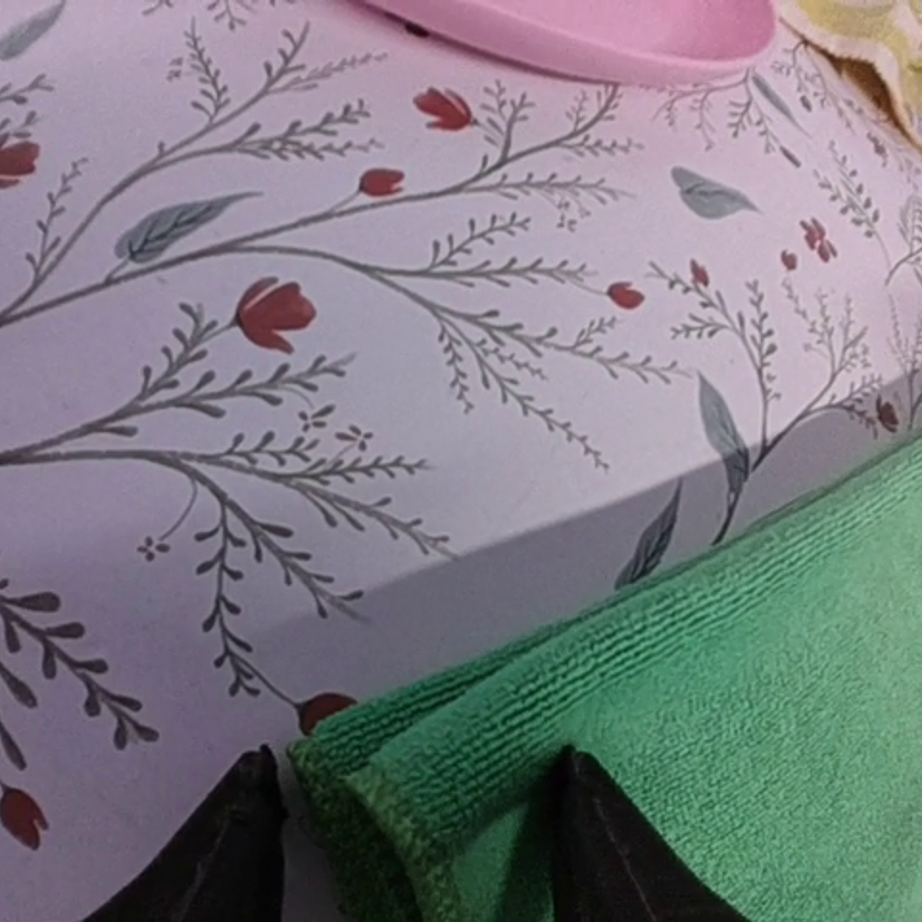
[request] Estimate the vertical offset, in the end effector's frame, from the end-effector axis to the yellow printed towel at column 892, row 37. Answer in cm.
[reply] 18 centimeters up
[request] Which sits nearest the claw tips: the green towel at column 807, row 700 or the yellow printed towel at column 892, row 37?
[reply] The green towel
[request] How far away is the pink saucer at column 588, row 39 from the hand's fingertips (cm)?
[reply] 16 centimeters
